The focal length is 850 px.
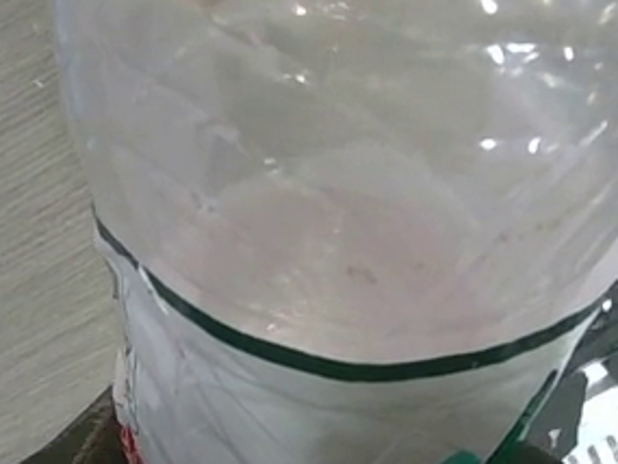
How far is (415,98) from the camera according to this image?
0.072m

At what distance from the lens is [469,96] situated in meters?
0.072

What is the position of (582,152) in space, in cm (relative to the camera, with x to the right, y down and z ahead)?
(2.4, -0.7, 7.4)

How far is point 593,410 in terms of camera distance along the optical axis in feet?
1.383

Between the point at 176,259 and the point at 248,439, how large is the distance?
0.065ft

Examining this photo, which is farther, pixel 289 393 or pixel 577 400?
pixel 577 400

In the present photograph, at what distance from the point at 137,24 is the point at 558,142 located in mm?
38

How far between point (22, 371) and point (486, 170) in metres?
0.354

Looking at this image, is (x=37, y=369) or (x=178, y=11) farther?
(x=37, y=369)

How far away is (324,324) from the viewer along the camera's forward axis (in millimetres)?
75

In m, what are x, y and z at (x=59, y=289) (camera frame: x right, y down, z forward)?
(-0.112, 0.026, 0.382)

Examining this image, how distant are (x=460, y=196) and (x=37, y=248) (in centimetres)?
33.3

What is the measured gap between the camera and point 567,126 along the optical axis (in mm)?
73

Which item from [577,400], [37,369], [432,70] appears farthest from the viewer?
[577,400]

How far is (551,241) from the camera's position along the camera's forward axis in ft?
0.246

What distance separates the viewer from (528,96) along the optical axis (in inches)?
2.84

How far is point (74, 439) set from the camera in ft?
0.370

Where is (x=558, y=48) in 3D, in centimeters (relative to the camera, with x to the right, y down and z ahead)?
(2.1, -1.5, 7.2)

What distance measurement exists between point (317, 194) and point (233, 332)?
1.5cm

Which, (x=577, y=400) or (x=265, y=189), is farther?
(x=577, y=400)

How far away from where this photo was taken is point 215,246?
0.078m

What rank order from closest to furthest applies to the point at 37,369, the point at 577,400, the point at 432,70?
1. the point at 432,70
2. the point at 37,369
3. the point at 577,400
